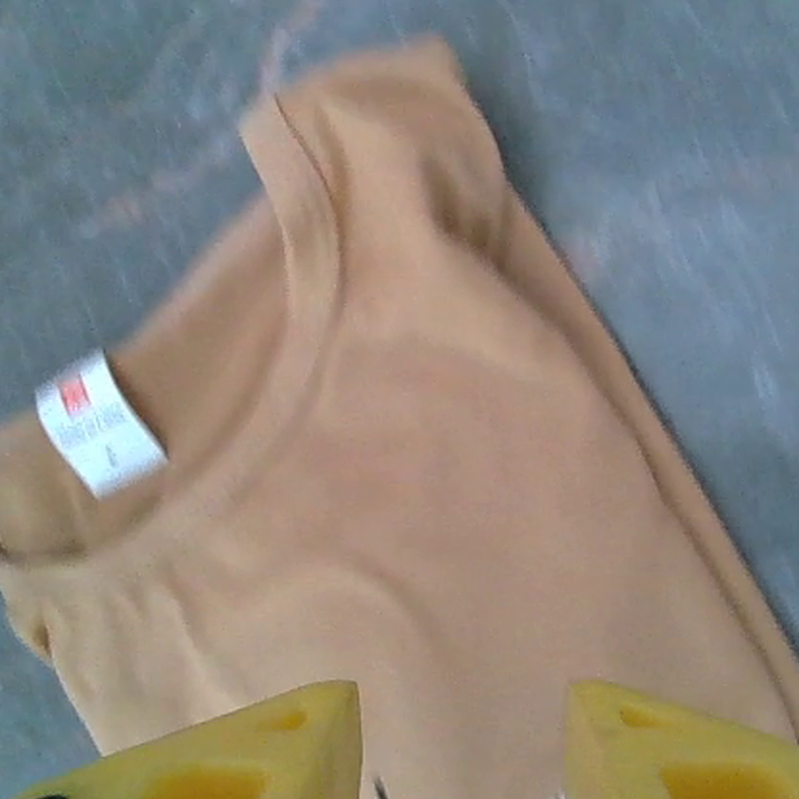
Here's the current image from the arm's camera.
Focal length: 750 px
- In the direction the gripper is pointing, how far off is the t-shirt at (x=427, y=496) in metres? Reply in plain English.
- Looks like 0.096 metres.
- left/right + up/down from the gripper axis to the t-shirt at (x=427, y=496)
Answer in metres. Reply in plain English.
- Move the gripper 0.009 metres to the left and 0.026 metres down.
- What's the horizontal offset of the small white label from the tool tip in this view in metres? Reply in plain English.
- 0.105 metres to the left, more or less.
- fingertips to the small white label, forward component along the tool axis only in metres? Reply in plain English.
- Around 0.124 metres forward.
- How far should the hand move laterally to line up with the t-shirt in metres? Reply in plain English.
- Probably 0.009 metres to the left.
